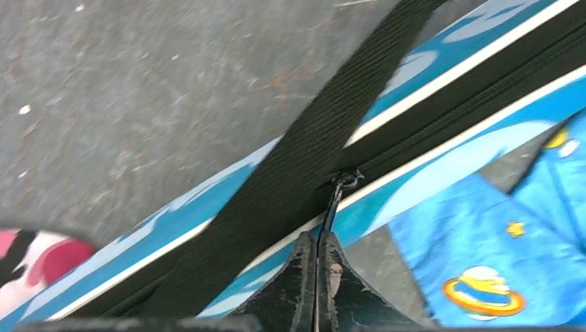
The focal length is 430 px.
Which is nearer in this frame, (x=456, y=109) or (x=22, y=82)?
(x=456, y=109)

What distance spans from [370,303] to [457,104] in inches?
3.24

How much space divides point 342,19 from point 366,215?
0.805 ft

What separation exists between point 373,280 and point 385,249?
0.026 metres

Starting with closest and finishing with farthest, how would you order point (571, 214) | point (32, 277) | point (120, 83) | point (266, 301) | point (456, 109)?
point (266, 301) < point (456, 109) < point (571, 214) < point (32, 277) < point (120, 83)

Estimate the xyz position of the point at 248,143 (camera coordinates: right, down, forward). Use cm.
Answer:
(-3.5, -1.8, 34.9)

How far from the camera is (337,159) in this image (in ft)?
0.473

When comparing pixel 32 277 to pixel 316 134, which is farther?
pixel 32 277

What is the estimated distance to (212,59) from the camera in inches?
14.29

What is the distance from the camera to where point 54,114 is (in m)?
0.376

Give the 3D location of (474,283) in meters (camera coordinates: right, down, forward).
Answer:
(0.133, 0.087, 0.301)

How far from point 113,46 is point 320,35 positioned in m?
0.175

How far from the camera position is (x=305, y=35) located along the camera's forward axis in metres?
0.355

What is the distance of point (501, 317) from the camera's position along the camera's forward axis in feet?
0.957

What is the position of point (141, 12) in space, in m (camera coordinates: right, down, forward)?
(-0.127, -0.129, 0.377)

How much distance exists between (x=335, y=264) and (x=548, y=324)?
261mm

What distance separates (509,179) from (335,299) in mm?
280

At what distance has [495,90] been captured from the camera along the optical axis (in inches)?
5.25

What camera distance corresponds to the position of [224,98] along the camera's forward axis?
1.172 feet

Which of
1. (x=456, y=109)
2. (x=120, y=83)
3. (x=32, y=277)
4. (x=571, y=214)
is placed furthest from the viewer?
(x=120, y=83)

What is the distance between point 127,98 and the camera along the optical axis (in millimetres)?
369

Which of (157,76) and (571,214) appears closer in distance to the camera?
(571,214)

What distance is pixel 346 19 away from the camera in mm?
352
